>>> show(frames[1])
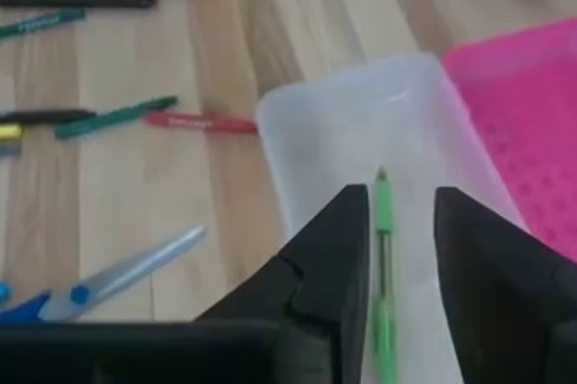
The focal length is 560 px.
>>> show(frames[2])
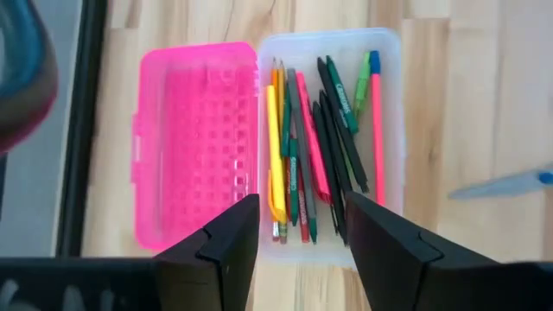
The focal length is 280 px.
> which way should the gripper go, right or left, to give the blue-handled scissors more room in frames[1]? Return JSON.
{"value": "right"}
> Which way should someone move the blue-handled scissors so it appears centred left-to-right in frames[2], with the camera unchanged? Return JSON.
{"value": "left"}
